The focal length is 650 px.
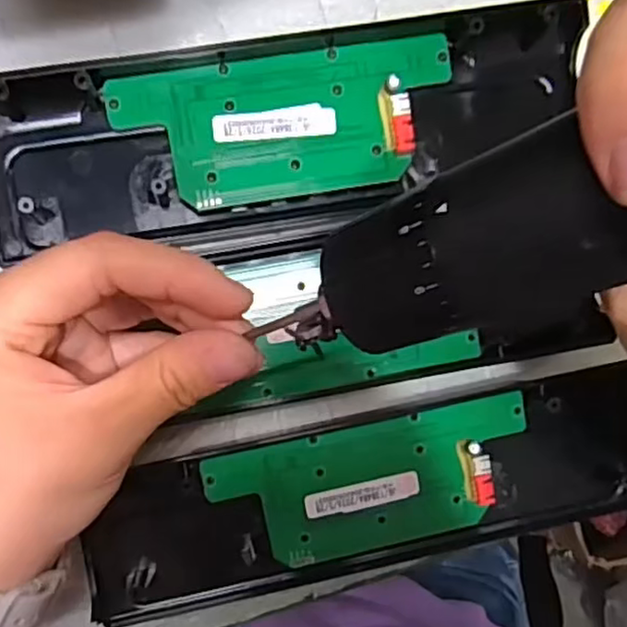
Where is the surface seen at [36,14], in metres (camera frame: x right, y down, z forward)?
(-0.111, -0.115, 0.280)

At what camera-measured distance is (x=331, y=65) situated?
0.285 metres

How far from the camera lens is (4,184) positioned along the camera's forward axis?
0.877 ft

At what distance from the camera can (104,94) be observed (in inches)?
10.71

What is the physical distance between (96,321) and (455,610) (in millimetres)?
310

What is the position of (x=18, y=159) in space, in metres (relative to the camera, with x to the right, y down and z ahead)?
(-0.119, -0.059, 0.271)

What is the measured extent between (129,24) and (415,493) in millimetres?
225

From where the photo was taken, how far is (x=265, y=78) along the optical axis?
28.1 cm

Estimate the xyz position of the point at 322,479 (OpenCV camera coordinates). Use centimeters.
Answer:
(0.3, 7.1, 26.4)

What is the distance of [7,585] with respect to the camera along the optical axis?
18.0 cm

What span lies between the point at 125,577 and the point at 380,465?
118 mm

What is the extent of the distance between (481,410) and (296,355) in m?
0.082

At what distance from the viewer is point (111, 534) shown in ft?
0.850

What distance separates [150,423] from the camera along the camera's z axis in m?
0.188

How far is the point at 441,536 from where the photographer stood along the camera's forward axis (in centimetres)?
27.8

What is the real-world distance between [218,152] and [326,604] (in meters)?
0.271

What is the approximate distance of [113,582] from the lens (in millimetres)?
253
